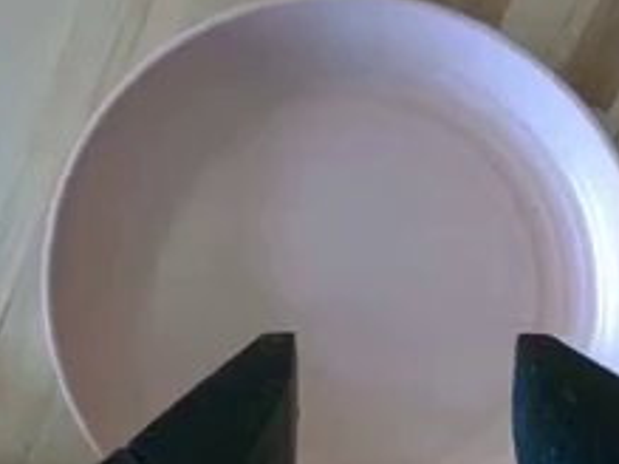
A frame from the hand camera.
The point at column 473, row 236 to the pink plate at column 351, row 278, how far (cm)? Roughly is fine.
Roughly 4 centimeters

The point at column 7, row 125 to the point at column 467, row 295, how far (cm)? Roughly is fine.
Roughly 17 centimeters

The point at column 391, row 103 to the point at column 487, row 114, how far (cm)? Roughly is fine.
Roughly 3 centimeters

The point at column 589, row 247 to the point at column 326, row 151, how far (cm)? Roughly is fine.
Roughly 9 centimeters

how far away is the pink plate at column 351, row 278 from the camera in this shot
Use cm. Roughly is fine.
Roughly 32 centimeters

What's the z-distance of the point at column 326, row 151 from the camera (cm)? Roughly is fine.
Roughly 31 centimeters

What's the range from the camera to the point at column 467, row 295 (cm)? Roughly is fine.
Roughly 31 centimeters

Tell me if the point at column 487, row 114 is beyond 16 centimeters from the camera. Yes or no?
Yes

